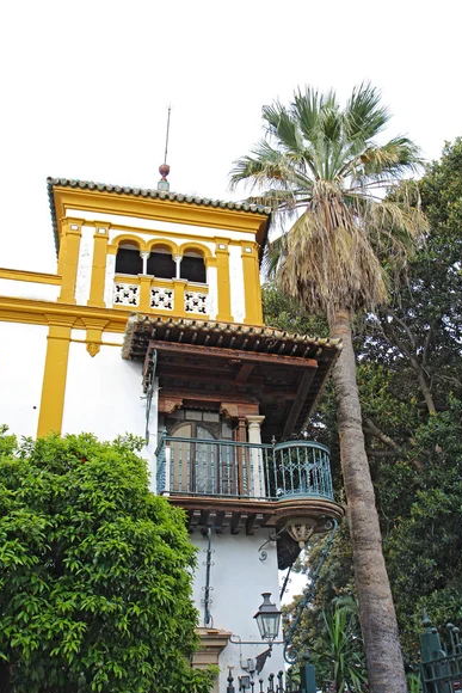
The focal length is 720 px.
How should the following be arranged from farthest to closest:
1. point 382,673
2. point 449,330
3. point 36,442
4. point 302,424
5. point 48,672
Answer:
point 449,330, point 302,424, point 382,673, point 36,442, point 48,672

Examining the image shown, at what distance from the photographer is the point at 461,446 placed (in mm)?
16030

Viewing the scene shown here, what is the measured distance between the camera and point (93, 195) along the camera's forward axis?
1464cm

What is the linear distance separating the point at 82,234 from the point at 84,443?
6622 mm

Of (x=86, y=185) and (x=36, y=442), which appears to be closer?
(x=36, y=442)

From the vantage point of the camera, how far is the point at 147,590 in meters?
7.47

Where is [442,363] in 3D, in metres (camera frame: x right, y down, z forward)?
(5.63, 0.46, 19.20)

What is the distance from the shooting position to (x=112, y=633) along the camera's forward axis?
7.27 m

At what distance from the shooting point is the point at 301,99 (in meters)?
15.9

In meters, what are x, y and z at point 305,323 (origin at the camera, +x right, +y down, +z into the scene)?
(2.08, -0.66, 20.28)

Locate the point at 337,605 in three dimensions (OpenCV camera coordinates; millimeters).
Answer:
(2722, 6622, 18401)

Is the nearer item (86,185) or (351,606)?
(86,185)

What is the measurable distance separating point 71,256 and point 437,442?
909 cm

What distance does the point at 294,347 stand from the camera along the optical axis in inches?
477

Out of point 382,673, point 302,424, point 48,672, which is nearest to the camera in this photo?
point 48,672

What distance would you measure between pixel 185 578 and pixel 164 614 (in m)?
0.65

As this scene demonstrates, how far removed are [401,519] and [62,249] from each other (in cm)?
959

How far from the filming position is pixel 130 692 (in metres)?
7.03

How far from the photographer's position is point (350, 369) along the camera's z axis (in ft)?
45.7

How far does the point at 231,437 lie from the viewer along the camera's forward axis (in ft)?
41.6

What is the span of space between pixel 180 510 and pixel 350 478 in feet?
14.9

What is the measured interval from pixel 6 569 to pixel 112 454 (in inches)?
69.5
